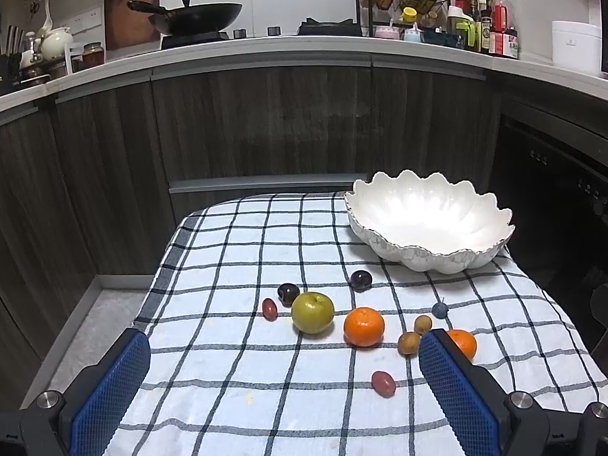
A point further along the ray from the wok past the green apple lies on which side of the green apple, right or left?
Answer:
right
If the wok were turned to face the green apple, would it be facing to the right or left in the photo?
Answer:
right
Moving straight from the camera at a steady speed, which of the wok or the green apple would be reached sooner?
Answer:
the green apple
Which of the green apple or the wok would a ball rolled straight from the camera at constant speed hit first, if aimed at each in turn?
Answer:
the green apple
